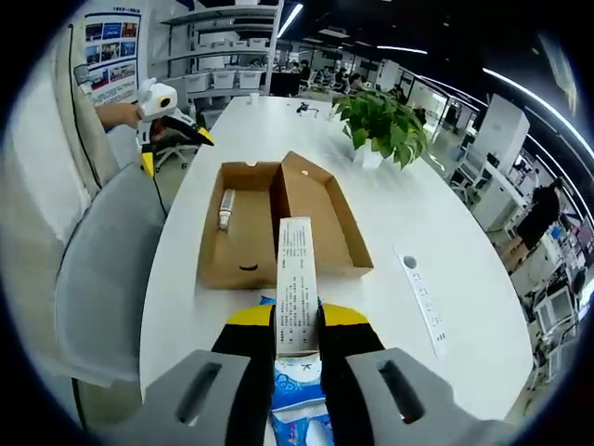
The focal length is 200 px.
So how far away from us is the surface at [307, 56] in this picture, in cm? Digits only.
462.6

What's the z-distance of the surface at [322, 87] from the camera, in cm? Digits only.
505.6

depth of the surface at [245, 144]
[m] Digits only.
0.723

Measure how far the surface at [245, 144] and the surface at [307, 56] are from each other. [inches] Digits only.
248.1

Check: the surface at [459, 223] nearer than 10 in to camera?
Nope

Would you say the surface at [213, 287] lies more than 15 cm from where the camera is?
Yep

